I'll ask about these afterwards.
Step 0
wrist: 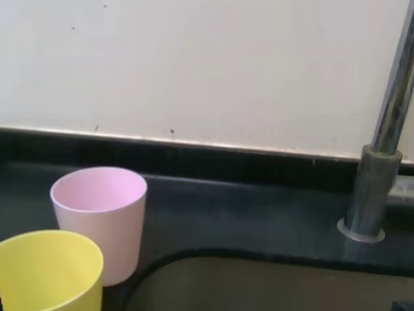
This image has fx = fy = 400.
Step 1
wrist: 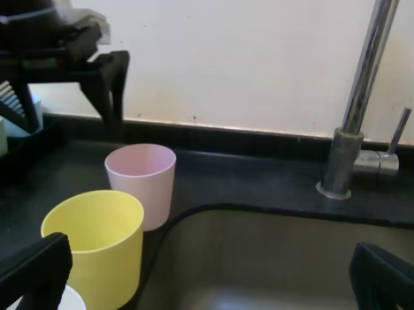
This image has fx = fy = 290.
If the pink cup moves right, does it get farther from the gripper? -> nope
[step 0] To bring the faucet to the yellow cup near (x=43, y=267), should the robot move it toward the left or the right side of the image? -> left
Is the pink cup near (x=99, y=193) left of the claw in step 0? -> yep
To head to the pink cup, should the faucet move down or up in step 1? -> down
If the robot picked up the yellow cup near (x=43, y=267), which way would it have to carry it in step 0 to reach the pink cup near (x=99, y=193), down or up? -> up
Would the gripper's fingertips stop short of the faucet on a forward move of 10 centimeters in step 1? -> yep
